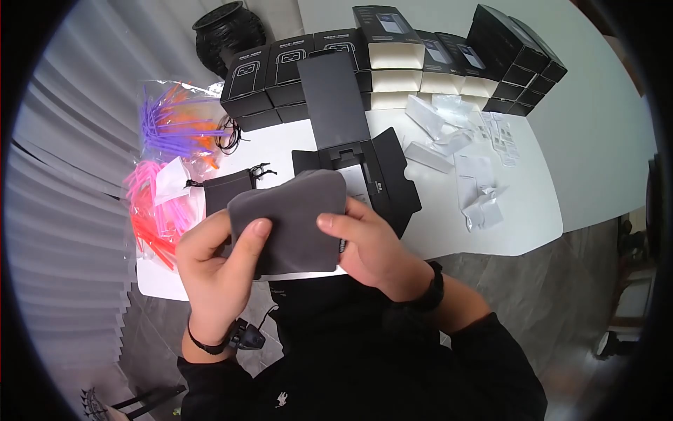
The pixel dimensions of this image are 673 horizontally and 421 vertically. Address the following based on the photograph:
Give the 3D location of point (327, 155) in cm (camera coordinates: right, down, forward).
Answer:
(-1.2, -9.3, 36.7)

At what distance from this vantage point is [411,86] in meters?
0.382

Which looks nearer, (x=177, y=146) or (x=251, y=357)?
(x=177, y=146)

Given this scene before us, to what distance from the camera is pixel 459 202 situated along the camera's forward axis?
0.376m

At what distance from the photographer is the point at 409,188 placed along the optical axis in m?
0.307

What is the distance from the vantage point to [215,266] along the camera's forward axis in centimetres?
14.8

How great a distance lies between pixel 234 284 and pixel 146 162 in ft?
1.744

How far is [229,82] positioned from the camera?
1.168 feet

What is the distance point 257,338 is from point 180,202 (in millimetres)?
362

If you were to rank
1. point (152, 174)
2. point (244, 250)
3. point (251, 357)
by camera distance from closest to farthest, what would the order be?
point (244, 250)
point (152, 174)
point (251, 357)

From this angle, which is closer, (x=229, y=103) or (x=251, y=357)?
(x=229, y=103)

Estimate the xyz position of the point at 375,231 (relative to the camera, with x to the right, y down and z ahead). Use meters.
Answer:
(0.041, 0.022, 0.212)

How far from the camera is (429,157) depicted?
361 mm

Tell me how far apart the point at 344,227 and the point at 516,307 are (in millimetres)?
1506

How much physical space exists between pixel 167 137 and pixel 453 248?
677 mm

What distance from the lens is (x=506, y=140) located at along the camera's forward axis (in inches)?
15.41

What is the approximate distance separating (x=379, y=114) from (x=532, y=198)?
0.433m

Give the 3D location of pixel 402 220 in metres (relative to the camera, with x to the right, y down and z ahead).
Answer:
(0.104, 0.017, 0.320)

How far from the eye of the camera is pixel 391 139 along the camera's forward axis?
32.8 cm

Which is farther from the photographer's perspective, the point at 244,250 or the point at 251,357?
the point at 251,357

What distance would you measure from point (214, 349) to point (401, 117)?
539 millimetres

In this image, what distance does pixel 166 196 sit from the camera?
1.235 feet

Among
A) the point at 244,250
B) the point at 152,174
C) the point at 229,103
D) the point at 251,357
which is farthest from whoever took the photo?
the point at 251,357
